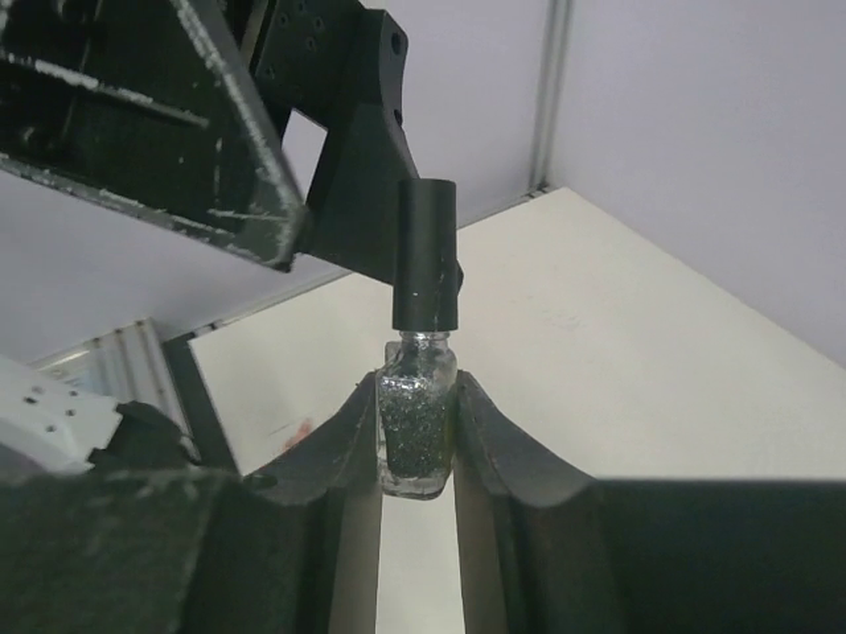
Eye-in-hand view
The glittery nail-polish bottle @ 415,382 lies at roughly 11.9 cm from the camera.
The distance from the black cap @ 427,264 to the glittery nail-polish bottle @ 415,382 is 2.8 cm.
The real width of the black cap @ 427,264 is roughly 1.4 cm.
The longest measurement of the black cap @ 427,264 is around 3.6 cm.
